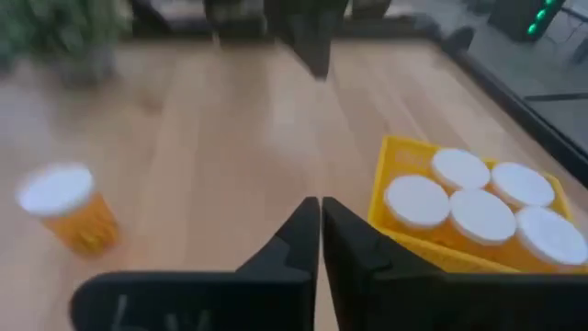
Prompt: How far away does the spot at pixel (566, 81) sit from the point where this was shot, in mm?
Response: ~2417 millimetres

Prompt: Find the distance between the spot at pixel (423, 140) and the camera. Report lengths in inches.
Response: ~15 inches

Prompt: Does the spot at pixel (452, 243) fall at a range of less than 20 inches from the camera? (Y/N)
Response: Y

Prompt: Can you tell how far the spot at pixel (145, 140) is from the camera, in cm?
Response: ~34 centimetres

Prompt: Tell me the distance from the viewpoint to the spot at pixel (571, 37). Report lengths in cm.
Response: ~285 centimetres

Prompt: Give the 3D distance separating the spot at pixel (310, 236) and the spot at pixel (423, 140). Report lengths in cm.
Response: ~34 centimetres

